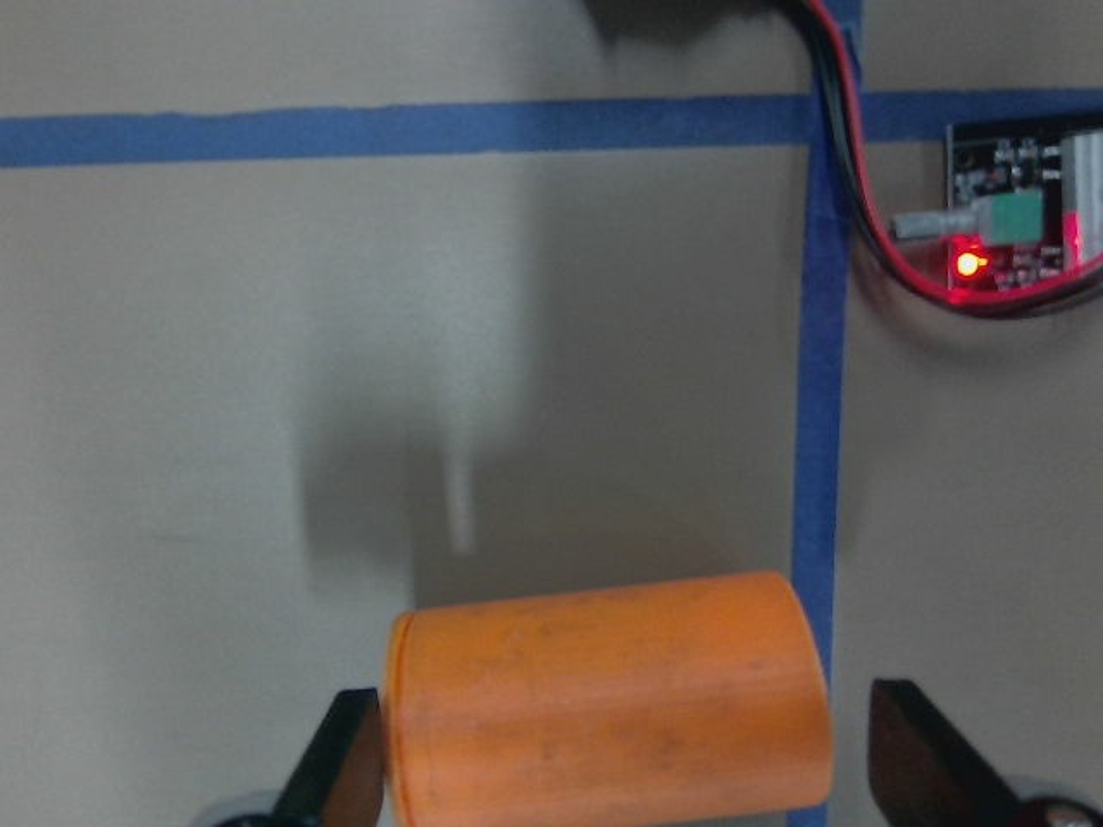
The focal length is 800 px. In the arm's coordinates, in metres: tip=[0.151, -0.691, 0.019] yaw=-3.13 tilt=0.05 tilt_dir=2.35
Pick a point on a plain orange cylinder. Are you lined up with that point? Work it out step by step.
Plain orange cylinder: at (667, 702)
Going straight down, the gripper lands at: (618, 703)
Offset right in the picture: about 0.007 m
Offset up in the picture: about 0.009 m
Picture right, in the arm's axes = (cos(yaw), sin(yaw)) = (cos(-3.13), sin(-3.13)) = (-1.000, -0.012)
Picture up, in the arm's axes = (-sin(yaw), cos(yaw)) = (0.012, -1.000)
Move = offset right * picture right + offset up * picture up = 0.007 * (-1.000, -0.012) + 0.009 * (0.012, -1.000) = (-0.007, -0.009) m
New position = tip + move = (0.151, -0.691) + (-0.007, -0.009) = (0.144, -0.700) m
Length of the move = sqrt((-0.007)^2 + (-0.009)^2) = 0.011 m
Lined up (within 0.02 m)? 0.011 < 0.02, so yes
